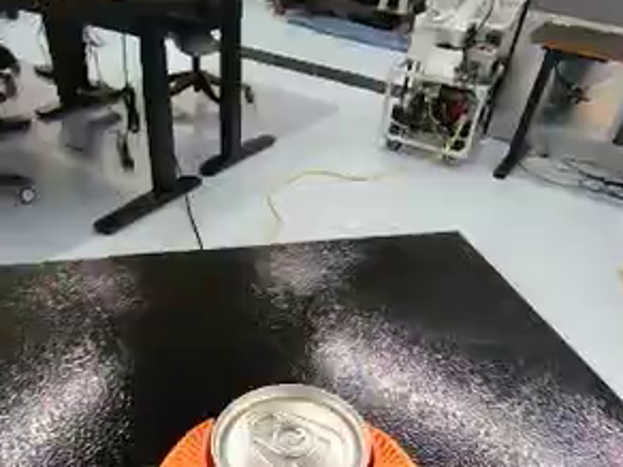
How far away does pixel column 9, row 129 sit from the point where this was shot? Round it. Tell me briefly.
Around 9ft.

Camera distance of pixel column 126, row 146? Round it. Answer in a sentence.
I'd say 9ft.

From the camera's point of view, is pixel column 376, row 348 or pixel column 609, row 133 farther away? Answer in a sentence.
That's pixel column 609, row 133.

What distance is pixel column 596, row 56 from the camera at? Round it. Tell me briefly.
Somewhere near 8ft.

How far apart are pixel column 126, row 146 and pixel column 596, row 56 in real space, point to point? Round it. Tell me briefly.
roughly 7ft

